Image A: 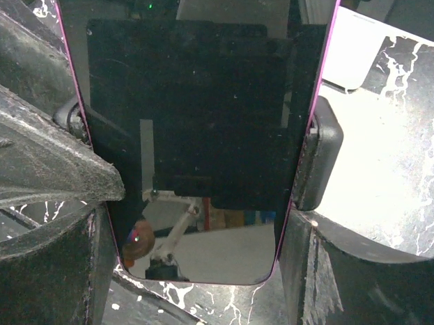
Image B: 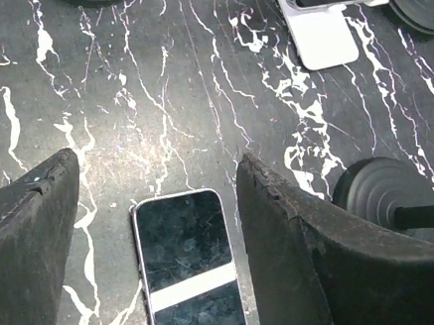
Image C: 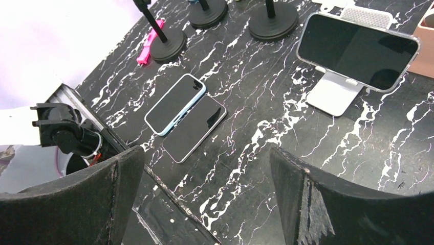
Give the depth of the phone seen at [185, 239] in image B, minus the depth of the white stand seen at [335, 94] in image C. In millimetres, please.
-59

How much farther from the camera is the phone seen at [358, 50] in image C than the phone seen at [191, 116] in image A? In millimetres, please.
216

